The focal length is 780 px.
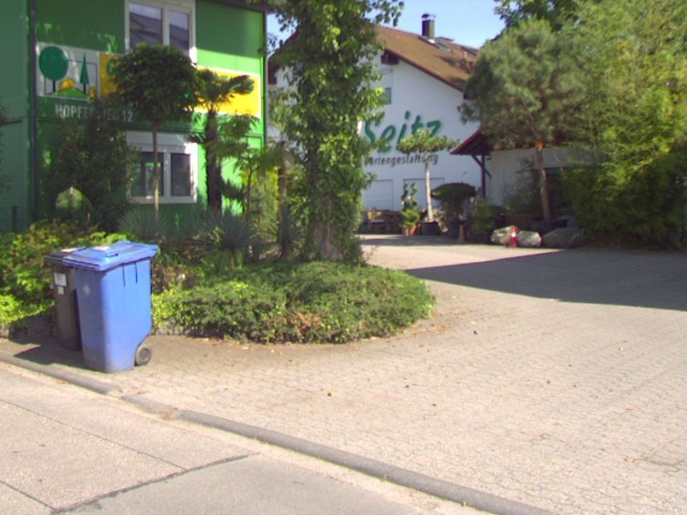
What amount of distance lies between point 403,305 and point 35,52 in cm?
805

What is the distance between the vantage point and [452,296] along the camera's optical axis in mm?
12877

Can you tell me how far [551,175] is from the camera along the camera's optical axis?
22.7 m

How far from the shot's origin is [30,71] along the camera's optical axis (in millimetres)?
12665

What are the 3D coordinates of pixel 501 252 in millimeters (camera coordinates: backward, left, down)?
(-21778, -4106, -157)

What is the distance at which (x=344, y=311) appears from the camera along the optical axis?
27.8ft

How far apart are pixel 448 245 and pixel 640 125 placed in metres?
7.41

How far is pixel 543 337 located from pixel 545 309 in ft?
7.85

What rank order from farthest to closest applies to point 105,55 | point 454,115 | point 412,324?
point 454,115
point 105,55
point 412,324

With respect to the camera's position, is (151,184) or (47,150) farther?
(151,184)

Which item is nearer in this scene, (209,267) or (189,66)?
(209,267)

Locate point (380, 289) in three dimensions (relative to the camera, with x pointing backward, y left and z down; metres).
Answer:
(-8.99, -0.38, 0.34)

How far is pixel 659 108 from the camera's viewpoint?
1933 cm

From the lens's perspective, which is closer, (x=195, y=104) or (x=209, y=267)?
(x=209, y=267)

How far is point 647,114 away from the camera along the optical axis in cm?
1960

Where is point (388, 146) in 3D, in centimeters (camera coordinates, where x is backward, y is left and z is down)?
(-998, -55, -136)

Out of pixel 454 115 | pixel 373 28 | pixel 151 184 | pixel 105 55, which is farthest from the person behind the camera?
pixel 454 115

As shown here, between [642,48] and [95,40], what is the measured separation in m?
13.6

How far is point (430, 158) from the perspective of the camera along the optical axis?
28.9m

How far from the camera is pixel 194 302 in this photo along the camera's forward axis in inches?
336

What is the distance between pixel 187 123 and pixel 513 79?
31.9ft

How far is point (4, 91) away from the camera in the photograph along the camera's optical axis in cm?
1319

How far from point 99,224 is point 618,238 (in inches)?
529
